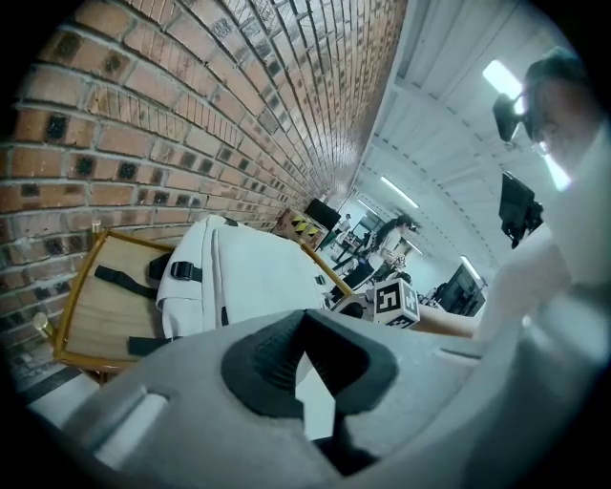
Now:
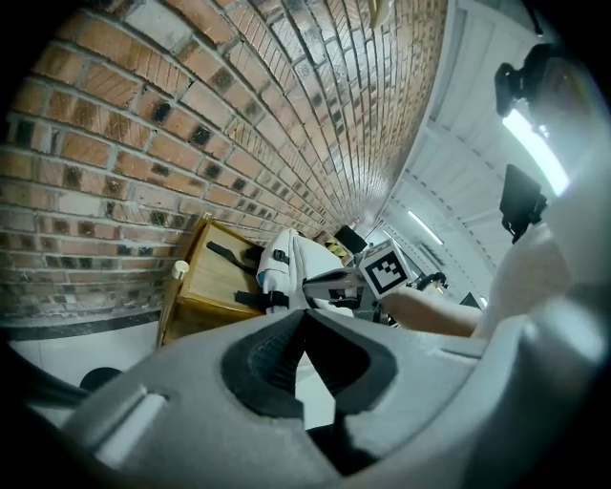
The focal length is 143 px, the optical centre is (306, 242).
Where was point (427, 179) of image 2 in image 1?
[398, 141]
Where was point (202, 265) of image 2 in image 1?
[86, 304]
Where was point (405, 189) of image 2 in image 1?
[375, 154]
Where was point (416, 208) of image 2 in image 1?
[389, 173]
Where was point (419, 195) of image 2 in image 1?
[391, 159]
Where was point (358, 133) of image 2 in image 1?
[305, 76]
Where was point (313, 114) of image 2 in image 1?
[220, 47]
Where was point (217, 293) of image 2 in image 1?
[104, 344]
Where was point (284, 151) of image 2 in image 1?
[183, 106]
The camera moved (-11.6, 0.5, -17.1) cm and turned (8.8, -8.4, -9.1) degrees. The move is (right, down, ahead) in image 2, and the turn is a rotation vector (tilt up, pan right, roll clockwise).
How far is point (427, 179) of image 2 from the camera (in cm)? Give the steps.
Same point in image 1: (398, 141)
Lens distortion: too large to triangulate
Depth by eye: about 229.8 cm
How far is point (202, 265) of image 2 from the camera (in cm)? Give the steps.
Same point in image 1: (86, 304)
Lens distortion: too large to triangulate
Depth by eye: about 27.4 cm
